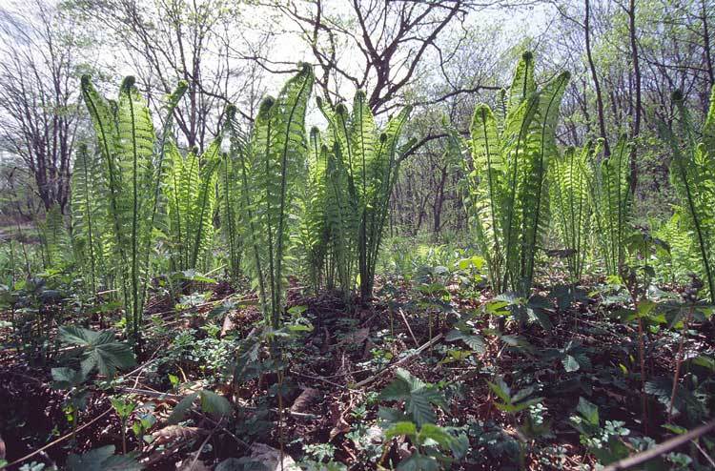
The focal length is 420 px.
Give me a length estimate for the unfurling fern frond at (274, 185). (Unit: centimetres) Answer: Around 62.2 cm, longest side.
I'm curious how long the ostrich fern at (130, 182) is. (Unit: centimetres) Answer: Looks like 63.9 cm.
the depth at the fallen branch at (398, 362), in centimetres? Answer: That's 92.9 cm.
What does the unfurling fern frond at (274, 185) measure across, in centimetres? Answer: roughly 13.6 cm
